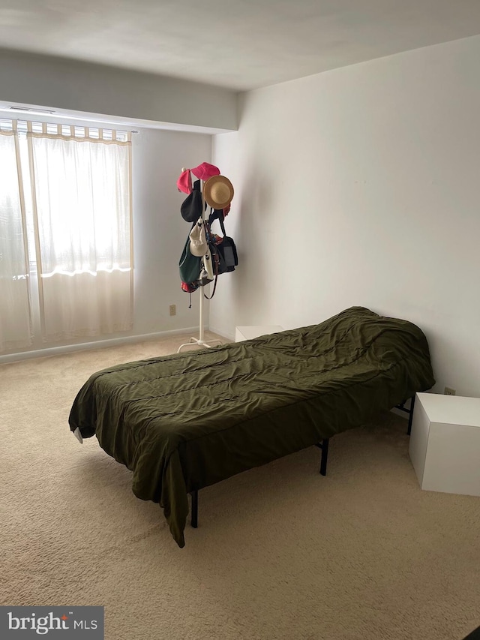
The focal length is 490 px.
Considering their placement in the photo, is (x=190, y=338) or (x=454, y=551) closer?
(x=454, y=551)

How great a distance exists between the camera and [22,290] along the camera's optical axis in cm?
422

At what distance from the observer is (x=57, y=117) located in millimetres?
4082

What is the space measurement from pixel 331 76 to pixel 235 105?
1.19 meters

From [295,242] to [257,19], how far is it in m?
1.91

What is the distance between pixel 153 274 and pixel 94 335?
85cm

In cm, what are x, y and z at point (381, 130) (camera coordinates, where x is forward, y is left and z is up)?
(337, -97, 130)

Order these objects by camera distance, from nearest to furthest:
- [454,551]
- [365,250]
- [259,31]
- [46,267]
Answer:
[454,551] < [259,31] < [365,250] < [46,267]

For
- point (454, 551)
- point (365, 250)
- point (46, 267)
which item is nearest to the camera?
point (454, 551)

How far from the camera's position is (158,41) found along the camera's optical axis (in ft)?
9.78

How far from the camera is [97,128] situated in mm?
4344

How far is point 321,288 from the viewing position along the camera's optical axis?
4000 mm

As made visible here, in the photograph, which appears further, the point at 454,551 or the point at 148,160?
the point at 148,160

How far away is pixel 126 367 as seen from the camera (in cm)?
294

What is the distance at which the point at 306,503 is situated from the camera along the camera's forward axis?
8.21ft

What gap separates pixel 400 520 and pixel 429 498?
281 millimetres

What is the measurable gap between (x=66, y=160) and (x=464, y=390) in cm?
361

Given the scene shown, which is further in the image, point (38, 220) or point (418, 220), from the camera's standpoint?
point (38, 220)

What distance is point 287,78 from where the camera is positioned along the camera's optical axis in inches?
153

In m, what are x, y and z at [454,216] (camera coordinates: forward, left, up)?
(3.03, -1.32, 0.64)

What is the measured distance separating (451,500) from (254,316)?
2.61m

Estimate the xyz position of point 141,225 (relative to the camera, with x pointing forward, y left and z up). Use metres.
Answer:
(4.82, 0.97, 0.93)

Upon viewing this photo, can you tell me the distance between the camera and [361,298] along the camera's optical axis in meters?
3.67
